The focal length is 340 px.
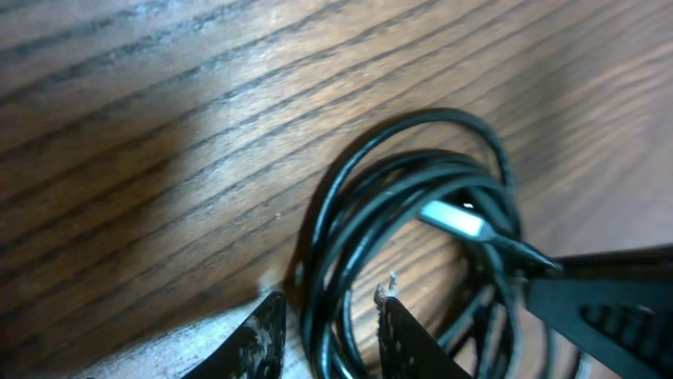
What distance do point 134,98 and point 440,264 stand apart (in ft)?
0.404

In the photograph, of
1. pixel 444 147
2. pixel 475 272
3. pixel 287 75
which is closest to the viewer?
pixel 287 75

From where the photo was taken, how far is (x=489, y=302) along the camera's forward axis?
0.520ft

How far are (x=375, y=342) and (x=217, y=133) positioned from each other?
0.099m

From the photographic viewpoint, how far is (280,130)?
94mm

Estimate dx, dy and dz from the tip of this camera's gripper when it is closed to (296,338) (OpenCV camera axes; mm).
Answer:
(-13, 15, 17)

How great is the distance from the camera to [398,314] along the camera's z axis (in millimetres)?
79

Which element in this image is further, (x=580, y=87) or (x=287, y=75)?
(x=580, y=87)

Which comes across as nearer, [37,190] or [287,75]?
[37,190]

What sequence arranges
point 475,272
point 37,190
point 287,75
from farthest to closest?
point 475,272, point 287,75, point 37,190

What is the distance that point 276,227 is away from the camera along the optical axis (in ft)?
0.328

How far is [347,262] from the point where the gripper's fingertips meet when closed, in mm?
16

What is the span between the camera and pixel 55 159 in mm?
70

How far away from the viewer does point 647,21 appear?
7.69 inches

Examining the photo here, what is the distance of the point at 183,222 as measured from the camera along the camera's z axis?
0.283 ft

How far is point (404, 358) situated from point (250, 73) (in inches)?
2.95

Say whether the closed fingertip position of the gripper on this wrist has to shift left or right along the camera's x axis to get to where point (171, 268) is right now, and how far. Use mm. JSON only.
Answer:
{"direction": "left", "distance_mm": 41}

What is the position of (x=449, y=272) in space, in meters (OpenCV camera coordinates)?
(0.049, 0.035, 0.148)

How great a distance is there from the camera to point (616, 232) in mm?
240

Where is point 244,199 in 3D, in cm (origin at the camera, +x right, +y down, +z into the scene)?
(-2.5, 0.2, 9.3)

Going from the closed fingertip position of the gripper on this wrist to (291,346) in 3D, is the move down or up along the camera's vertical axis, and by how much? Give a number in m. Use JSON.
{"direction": "down", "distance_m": 0.018}

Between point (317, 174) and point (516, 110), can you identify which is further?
point (516, 110)

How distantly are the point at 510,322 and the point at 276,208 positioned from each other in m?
0.129

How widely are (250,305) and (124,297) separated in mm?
33

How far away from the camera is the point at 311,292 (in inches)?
4.14

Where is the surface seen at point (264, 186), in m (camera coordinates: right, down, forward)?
(-0.020, -0.001, 0.095)
